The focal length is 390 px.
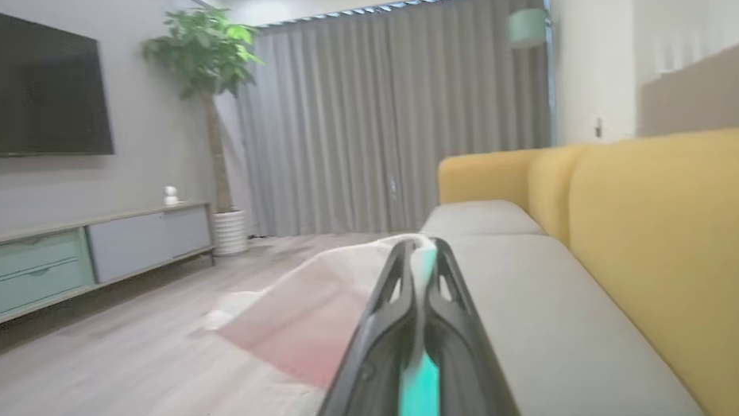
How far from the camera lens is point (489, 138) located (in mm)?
3393

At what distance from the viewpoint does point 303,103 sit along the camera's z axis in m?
3.864

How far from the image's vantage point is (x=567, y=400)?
46.2 cm

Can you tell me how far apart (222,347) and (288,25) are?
3195 mm

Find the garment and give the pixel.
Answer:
(304, 317)

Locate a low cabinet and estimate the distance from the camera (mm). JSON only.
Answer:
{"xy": [27, 262], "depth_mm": 1886}

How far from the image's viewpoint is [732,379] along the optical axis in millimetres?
411

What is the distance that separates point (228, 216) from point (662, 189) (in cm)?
311.2

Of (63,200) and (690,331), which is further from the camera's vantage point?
(63,200)

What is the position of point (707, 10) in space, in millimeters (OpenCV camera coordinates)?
(1249, -738, 1304)

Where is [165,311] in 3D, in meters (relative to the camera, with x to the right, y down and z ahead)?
(-1.038, 0.532, 2.113)

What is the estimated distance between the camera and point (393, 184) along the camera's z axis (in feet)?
12.139

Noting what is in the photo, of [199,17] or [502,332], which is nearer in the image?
[502,332]

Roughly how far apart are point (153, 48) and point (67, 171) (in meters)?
1.135

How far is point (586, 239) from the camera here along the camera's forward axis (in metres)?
1.112

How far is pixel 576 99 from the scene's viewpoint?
2.345 metres

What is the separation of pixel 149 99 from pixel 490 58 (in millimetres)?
2678

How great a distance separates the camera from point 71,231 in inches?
81.92

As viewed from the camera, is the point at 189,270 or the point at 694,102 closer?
the point at 694,102
